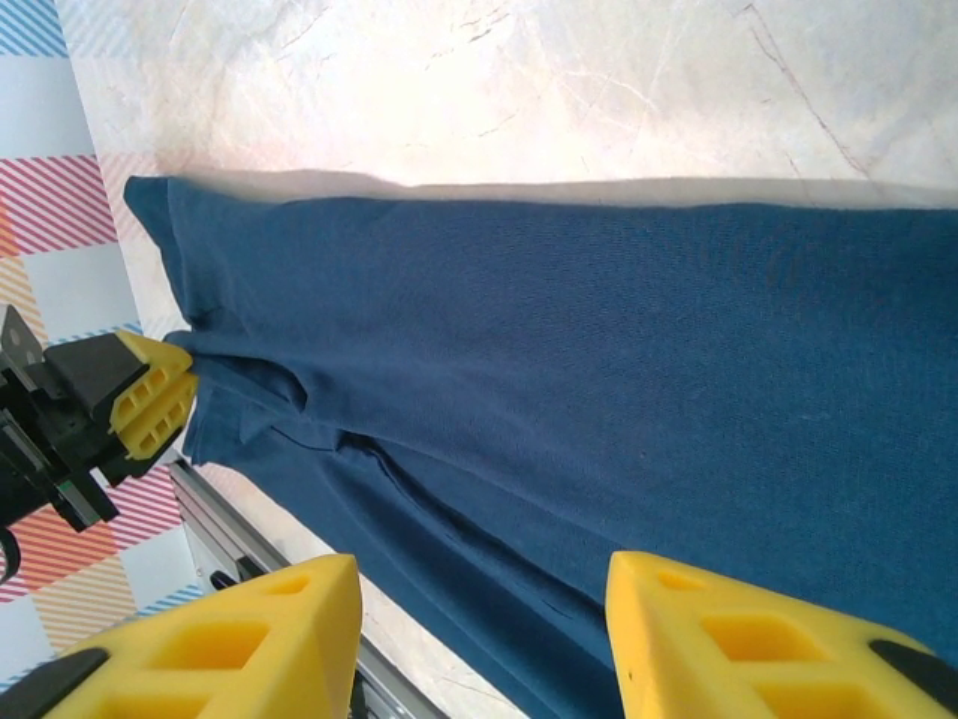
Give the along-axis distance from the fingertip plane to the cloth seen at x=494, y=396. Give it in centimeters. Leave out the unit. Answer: 10.9
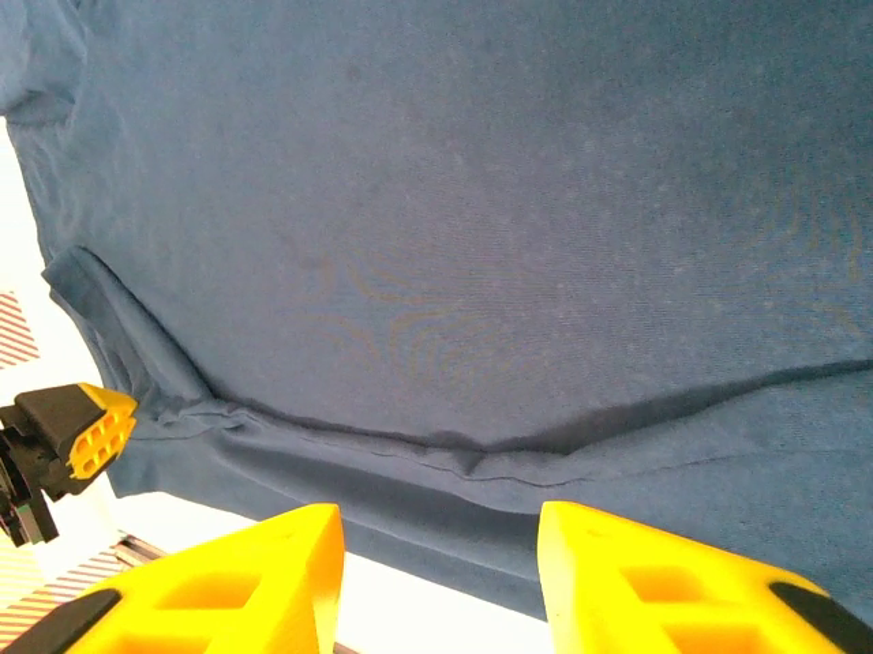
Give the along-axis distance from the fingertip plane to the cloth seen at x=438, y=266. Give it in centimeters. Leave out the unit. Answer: 12.7
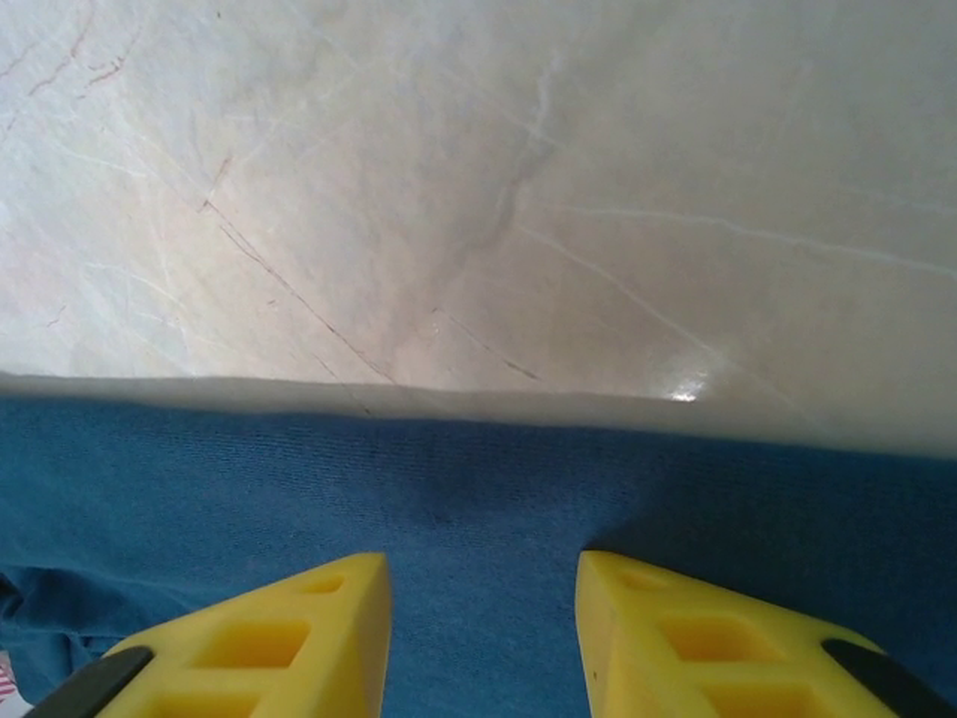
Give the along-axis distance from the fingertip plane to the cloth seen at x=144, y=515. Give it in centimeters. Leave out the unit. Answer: 4.8
